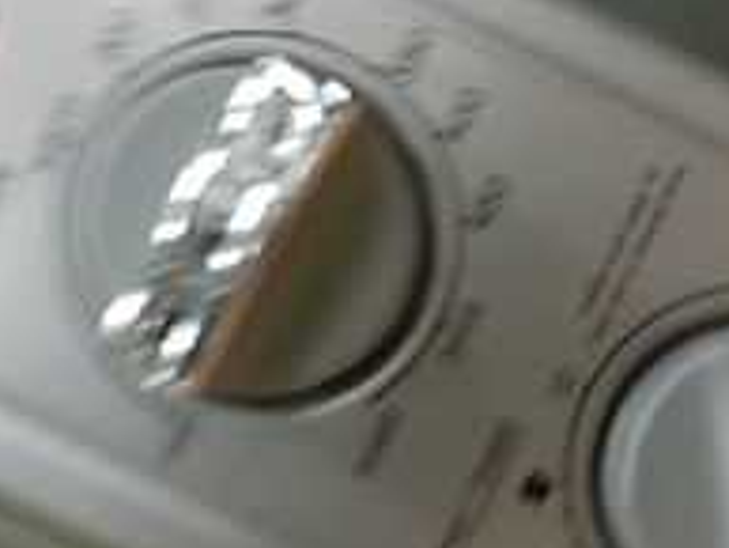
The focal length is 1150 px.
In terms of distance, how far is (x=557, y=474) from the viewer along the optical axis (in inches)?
4.97

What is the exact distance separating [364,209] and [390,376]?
0.02 m

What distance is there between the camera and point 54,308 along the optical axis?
0.407 feet

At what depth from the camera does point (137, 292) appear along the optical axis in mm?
104

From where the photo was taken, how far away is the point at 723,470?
0.395ft

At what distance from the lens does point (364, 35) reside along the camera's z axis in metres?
0.12

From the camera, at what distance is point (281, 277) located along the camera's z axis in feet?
0.36

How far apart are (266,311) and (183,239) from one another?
0.01m

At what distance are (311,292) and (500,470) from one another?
29mm

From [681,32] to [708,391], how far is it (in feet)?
0.91

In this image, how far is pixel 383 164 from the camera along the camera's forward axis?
0.387 feet

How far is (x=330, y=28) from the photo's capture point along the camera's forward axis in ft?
0.40

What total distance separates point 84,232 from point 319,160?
0.03 metres

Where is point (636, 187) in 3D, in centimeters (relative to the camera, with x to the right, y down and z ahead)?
(2.9, -0.9, 12.4)

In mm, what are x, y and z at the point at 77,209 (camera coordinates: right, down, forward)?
(-30, -7, 123)

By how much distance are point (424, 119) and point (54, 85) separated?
0.130 feet

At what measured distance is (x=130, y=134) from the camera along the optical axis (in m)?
0.12

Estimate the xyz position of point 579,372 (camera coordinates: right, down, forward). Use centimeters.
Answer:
(2.3, 1.1, 12.6)
